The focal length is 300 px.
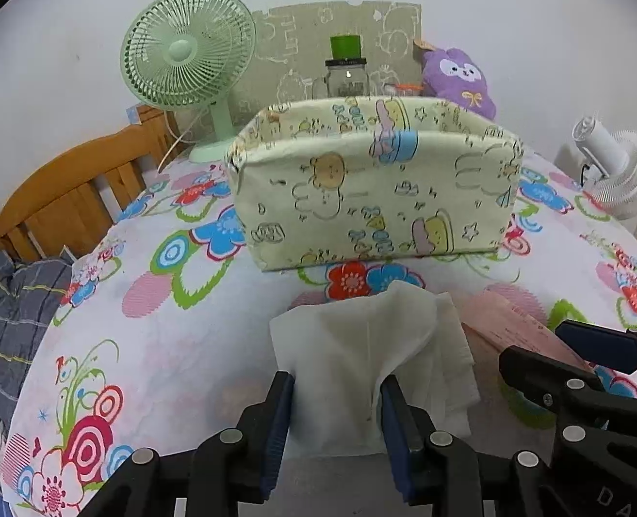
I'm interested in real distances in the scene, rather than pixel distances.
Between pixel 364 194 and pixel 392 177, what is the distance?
21 mm

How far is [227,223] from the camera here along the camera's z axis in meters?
0.287

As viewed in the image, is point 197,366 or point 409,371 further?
point 197,366

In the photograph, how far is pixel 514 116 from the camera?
0.580 meters

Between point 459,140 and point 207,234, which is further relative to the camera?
point 207,234

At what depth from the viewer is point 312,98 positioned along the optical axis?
0.588m

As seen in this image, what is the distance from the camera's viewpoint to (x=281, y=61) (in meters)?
0.531

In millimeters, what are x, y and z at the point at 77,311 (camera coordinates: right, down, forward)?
(-248, 42, 228)

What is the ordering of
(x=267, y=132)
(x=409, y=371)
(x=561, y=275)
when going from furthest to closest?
(x=267, y=132) → (x=561, y=275) → (x=409, y=371)

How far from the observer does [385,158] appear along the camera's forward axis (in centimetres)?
16.4

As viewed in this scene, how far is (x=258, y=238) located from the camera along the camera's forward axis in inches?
7.90

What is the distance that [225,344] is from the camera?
178mm

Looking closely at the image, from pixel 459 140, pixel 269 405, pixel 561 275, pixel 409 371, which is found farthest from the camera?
pixel 561 275

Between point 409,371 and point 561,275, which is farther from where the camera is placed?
point 561,275

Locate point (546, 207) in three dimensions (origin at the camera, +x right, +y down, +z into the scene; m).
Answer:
(0.257, -0.070, 0.266)

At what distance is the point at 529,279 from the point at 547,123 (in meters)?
0.720

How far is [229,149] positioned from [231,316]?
0.359ft

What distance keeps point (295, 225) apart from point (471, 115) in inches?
7.17

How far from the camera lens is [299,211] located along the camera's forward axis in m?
0.184

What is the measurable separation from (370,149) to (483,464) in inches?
6.16

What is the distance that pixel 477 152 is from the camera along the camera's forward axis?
0.158 metres

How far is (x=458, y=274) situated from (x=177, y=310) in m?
0.211

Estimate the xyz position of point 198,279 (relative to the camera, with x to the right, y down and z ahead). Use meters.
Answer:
(-0.099, 0.015, 0.232)
